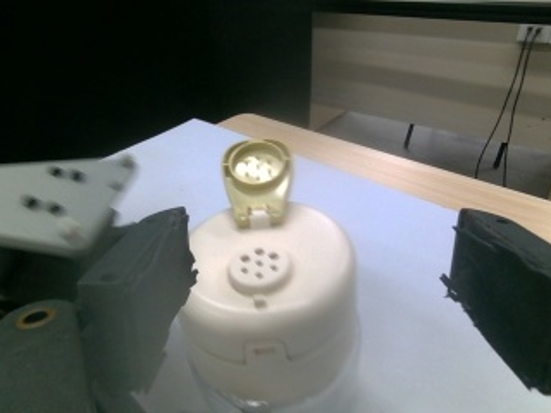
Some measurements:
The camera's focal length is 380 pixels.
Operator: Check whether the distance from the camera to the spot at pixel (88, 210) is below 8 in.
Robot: Yes
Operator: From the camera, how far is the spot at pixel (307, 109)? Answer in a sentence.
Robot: I'd say 56.0 in.
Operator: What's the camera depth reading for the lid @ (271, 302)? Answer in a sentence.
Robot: The camera is 5.2 in from the lid @ (271, 302).
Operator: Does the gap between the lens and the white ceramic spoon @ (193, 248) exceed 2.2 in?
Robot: I can't tell, because I don't see any white ceramic spoon.
